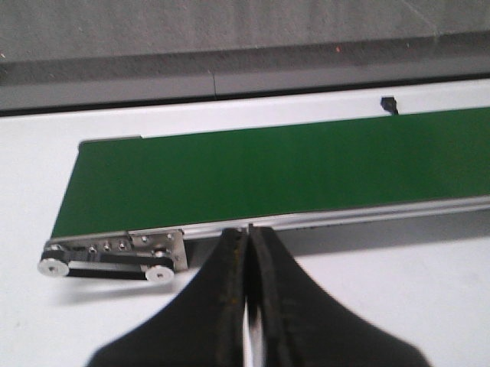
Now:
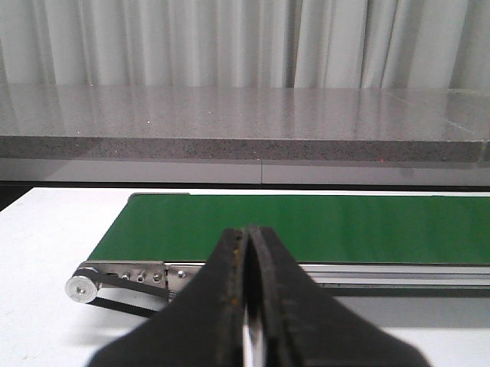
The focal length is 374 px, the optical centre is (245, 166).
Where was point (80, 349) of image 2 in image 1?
[68, 309]
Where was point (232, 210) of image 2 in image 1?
[187, 154]
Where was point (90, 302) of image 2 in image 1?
[65, 275]
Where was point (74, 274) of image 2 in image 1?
[43, 257]
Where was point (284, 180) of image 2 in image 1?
[238, 89]
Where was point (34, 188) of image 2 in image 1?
out of view
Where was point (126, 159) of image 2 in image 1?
[64, 82]
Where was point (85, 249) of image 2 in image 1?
[46, 197]
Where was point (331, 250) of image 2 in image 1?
[283, 197]
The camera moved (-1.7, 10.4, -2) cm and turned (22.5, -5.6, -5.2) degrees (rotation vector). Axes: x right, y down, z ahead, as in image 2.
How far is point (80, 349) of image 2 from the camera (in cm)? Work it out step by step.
Match in image 1: (68, 309)
Lens distortion: small
Without the rotation = (68, 309) rotated by (-22.5, 5.6, 5.2) degrees = (50, 484)
Disparity in y = 484 - 349 = 135 px
Pixels from centre = 484 - 166 = 318 px
Depth = (focal length * move down - pixels from centre * move ahead) / disparity = (374 * 10.4 - 318 * (-2)) / 135 = (3889.6 - (-636)) / 135 = 4525.6 / 135 = 33.5 cm
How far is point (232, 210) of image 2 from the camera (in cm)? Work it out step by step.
Match in image 1: (187, 154)
Lens distortion: small
Without the rotation = (187, 154) rotated by (-22.5, 5.6, 5.2) degrees = (216, 302)
Disparity in y = 302 - 210 = 92 px
Pixels from centre = 302 - 166 = 136 px
Depth = (focal length * move down - pixels from centre * move ahead) / disparity = (374 * 10.4 - 136 * (-2)) / 92 = (3889.6 - (-272)) / 92 = 4161.6 / 92 = 45.2 cm
